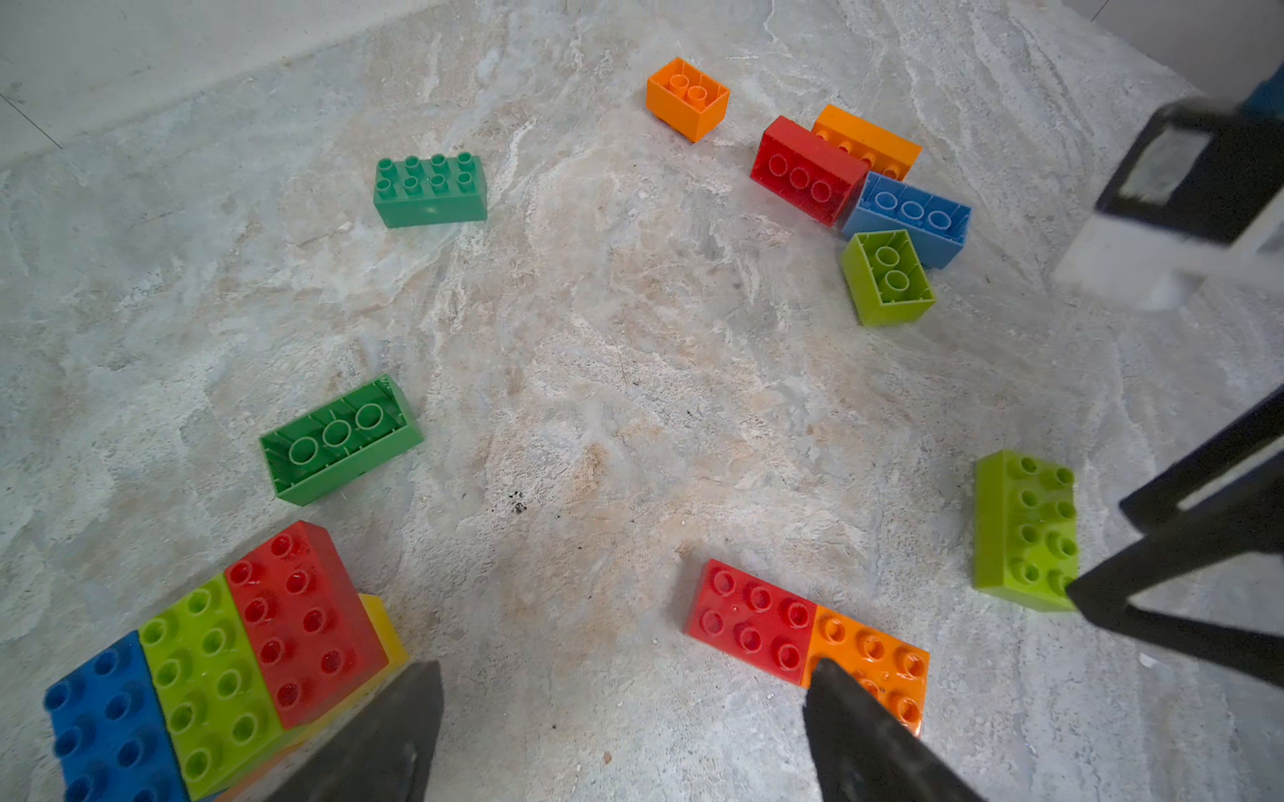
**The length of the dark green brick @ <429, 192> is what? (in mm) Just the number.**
65

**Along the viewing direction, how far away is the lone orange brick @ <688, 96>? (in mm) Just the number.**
296

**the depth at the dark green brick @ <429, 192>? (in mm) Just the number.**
269

